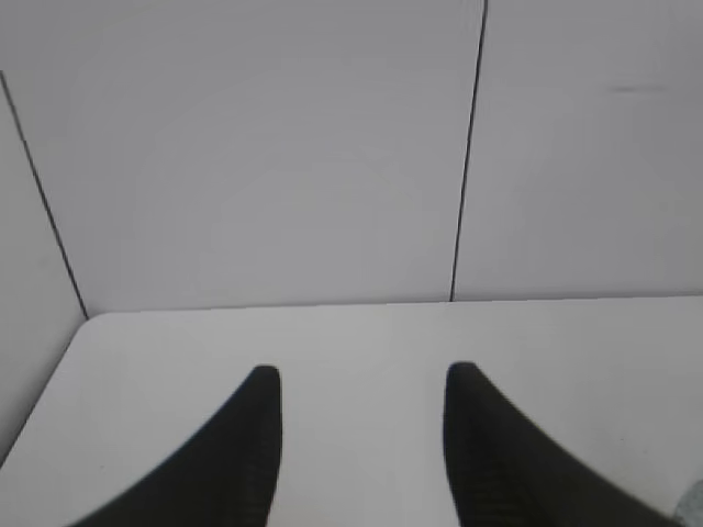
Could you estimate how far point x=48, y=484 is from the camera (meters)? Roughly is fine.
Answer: 0.41m
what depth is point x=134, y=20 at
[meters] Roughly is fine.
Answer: 0.42m
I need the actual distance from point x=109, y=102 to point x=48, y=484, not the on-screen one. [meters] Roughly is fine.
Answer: 0.31m
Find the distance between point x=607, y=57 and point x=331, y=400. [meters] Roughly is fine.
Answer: 0.38m
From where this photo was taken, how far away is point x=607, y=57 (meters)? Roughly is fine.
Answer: 0.47m
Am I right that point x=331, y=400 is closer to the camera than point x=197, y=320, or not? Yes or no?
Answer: Yes
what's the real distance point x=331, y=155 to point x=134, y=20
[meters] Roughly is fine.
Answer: 0.19m
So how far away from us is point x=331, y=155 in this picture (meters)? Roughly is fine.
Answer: 0.50m
